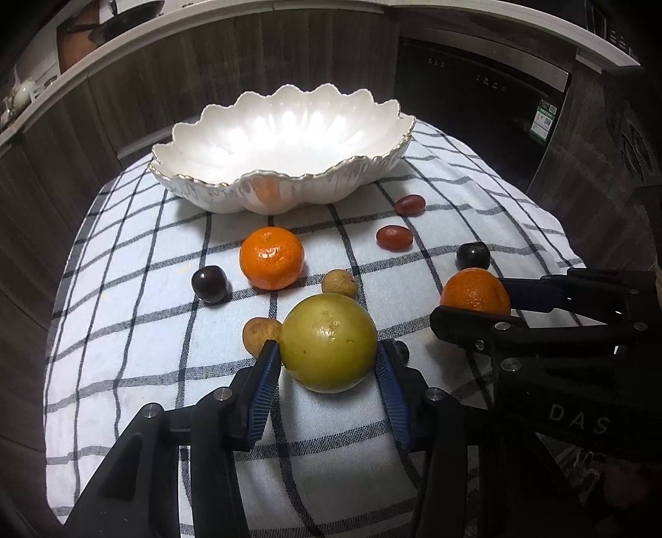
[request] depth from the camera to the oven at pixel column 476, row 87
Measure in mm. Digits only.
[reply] 400
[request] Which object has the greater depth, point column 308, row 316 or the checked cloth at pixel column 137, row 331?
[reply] checked cloth at pixel column 137, row 331
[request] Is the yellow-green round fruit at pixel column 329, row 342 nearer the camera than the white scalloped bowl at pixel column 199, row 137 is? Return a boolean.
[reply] True
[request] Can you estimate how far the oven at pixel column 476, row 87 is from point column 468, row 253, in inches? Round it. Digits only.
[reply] 22
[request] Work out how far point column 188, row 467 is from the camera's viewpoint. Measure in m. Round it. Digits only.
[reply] 0.10
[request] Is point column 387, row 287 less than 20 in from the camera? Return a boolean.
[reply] True
